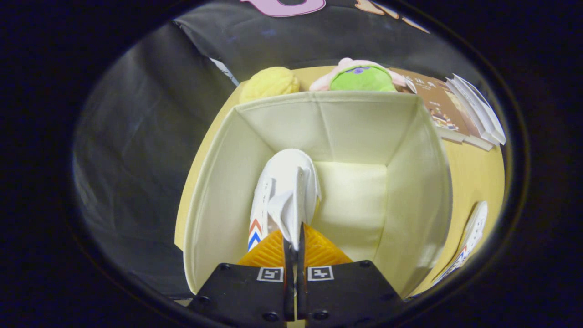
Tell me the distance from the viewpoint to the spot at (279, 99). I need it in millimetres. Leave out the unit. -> 129
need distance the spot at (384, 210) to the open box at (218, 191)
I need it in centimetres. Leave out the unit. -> 22.3
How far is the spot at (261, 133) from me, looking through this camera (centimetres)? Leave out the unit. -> 19.2
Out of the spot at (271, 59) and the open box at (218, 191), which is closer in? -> open box at (218, 191)
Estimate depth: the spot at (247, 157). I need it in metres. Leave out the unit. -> 0.177
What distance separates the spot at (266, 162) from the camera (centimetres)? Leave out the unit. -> 21.5
